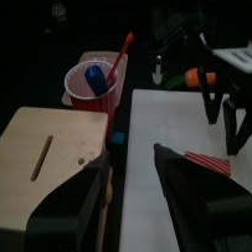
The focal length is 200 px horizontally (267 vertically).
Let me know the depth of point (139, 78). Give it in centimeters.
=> About 55.3 cm
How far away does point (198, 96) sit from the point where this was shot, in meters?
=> About 0.497 m
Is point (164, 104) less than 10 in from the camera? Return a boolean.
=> False
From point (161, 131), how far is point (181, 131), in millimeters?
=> About 44 mm
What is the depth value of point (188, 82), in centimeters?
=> About 51.0 cm
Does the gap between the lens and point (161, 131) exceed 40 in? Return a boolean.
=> False
